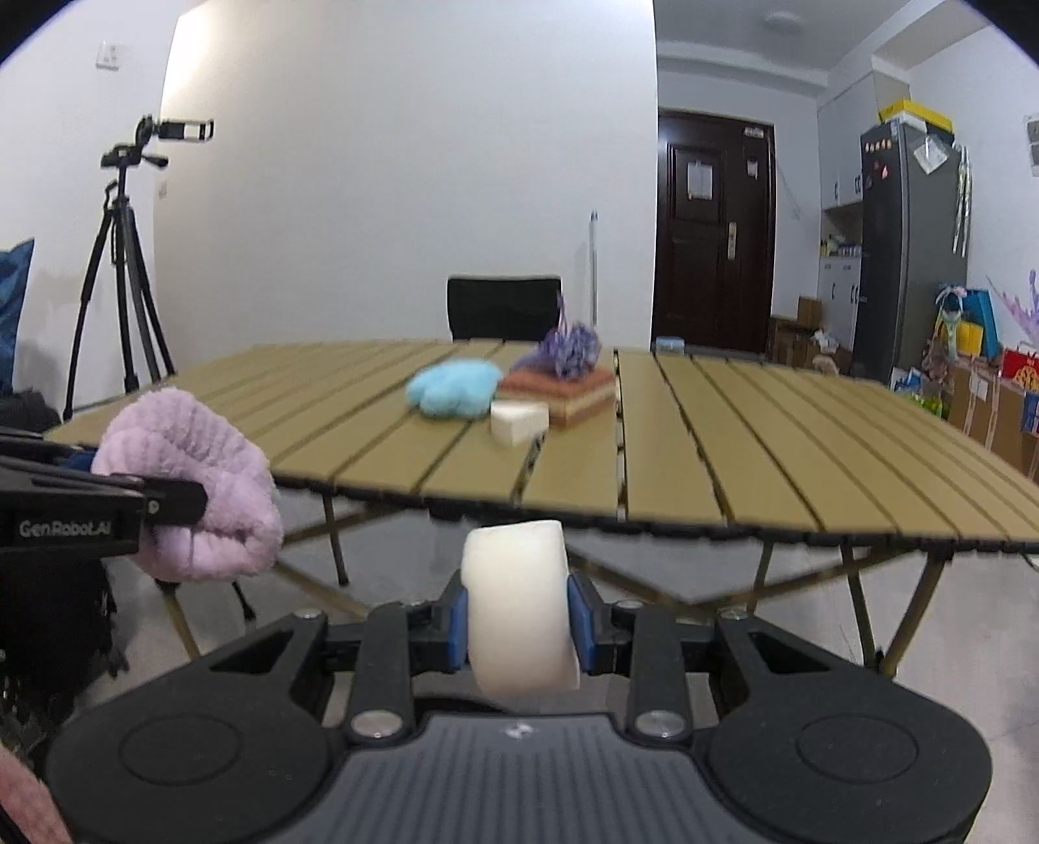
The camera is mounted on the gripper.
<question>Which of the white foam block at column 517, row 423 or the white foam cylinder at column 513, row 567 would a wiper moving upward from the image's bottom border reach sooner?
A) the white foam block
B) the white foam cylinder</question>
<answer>B)</answer>
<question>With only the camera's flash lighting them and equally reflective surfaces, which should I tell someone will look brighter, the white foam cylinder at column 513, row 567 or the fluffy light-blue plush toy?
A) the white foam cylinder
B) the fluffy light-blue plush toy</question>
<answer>A)</answer>
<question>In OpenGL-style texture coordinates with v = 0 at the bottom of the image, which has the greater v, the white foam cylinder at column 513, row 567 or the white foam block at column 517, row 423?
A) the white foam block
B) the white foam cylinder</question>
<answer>A)</answer>
